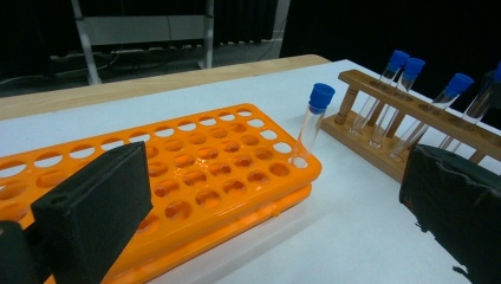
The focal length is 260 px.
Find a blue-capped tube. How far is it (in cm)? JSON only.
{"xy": [323, 92], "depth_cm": 18.3}
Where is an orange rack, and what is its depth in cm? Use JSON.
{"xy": [227, 181], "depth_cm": 20.1}
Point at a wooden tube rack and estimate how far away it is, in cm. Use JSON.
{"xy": [479, 139], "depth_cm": 23.2}
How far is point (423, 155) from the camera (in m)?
0.073
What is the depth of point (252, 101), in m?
0.406
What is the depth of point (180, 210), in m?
0.179
